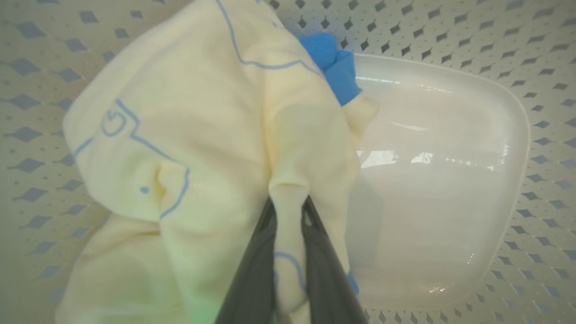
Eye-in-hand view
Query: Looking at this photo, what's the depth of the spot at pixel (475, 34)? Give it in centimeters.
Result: Its depth is about 12.1 centimeters.
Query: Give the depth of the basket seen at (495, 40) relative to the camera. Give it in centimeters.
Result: Depth: 11.9 centimeters.
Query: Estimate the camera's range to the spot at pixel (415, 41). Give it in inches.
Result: Roughly 5.2 inches.
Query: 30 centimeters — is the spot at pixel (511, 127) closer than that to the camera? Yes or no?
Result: Yes.
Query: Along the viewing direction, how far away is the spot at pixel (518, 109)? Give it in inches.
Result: I'd estimate 5.4 inches.
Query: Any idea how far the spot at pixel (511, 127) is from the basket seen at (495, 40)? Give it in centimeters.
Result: They're about 6.0 centimeters apart.
